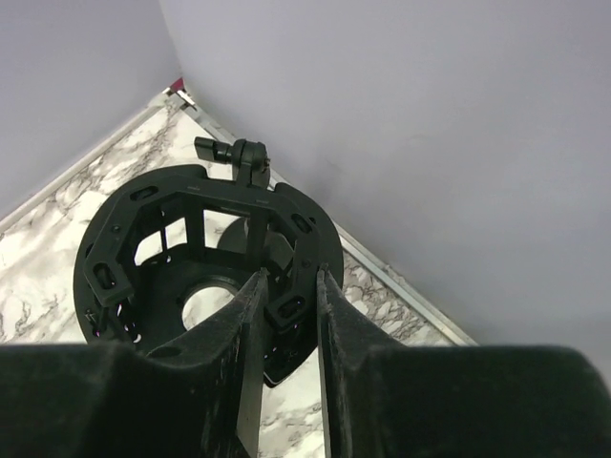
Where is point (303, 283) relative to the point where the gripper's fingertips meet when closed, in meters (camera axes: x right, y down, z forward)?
(0.004, 0.002, 0.005)

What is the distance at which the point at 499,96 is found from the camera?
22.6cm

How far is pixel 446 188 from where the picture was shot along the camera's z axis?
318 mm

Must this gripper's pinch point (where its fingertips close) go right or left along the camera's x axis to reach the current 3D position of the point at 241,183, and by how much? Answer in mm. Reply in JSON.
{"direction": "left", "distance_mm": 25}

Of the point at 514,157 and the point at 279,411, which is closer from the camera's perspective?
the point at 514,157

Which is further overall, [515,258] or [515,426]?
[515,258]

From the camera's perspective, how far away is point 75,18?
348 mm

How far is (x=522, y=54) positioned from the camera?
0.199 metres

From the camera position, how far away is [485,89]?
0.229m

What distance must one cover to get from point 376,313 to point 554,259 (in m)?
0.208

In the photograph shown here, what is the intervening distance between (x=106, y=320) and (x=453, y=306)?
16.38 inches

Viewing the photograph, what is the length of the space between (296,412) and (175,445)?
38.9 cm

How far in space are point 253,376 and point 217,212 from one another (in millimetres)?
95

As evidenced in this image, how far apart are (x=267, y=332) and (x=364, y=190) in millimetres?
292

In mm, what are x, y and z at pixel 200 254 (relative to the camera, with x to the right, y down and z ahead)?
(-53, 11, 185)

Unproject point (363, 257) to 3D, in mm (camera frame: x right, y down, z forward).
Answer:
(70, 33, 477)

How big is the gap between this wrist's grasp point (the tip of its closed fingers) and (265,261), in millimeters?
43

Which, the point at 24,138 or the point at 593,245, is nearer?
the point at 593,245

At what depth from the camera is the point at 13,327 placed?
1.304ft

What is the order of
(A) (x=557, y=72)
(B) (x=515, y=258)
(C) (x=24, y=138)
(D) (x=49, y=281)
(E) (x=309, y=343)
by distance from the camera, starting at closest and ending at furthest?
(E) (x=309, y=343), (A) (x=557, y=72), (B) (x=515, y=258), (C) (x=24, y=138), (D) (x=49, y=281)

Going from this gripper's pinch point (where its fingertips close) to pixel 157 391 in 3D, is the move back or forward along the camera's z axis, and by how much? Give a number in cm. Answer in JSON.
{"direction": "back", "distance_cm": 10.4}

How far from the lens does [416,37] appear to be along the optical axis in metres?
0.234

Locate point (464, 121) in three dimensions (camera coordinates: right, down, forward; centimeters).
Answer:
(10.8, -7.5, 25.6)

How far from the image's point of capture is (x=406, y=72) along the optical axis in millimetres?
260

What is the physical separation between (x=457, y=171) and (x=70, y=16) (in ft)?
1.224

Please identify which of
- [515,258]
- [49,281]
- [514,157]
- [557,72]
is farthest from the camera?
[49,281]

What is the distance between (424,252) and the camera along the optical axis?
1.379ft
